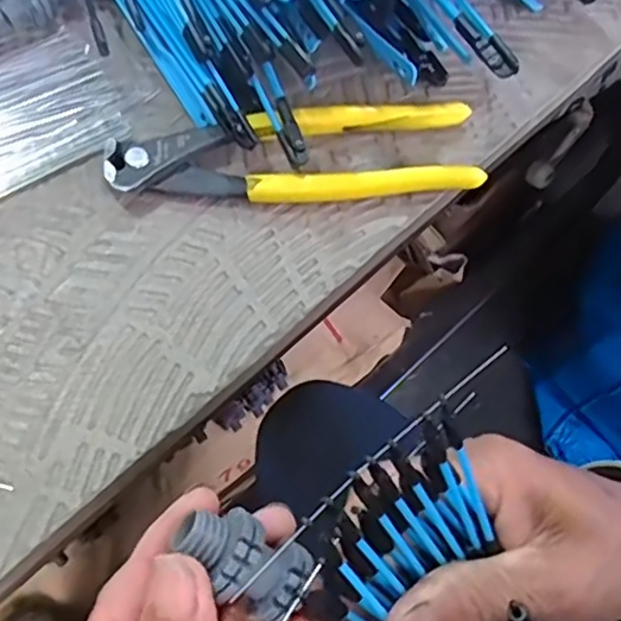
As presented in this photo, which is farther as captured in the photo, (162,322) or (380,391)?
(380,391)

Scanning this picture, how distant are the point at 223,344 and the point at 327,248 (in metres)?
0.063

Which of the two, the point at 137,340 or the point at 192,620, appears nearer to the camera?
the point at 192,620

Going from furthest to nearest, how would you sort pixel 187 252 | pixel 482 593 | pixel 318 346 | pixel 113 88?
pixel 318 346
pixel 113 88
pixel 187 252
pixel 482 593

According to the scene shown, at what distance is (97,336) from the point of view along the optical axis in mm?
279

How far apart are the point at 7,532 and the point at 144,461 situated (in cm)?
5.4

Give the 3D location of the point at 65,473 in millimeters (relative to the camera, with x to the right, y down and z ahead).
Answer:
(-94, 62, 257)

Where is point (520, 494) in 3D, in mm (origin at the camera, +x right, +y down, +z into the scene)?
(67, 59, 216)

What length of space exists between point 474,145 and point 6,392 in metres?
0.235

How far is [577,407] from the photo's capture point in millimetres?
989

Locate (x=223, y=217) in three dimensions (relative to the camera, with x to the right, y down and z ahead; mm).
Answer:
(-39, -42, 302)

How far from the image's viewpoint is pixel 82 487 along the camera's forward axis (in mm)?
255

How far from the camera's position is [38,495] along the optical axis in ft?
0.830

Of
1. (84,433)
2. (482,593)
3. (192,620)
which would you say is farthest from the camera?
(84,433)

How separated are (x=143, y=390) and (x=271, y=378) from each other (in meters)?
0.544

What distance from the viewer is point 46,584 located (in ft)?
2.543

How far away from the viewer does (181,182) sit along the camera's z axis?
30.1 cm

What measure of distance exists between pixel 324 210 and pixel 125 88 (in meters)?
0.117

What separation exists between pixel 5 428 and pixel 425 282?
811 mm

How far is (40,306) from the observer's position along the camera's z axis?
283mm

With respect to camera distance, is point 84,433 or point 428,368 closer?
point 84,433

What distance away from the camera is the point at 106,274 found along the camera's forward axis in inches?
11.43

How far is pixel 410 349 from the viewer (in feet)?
3.435
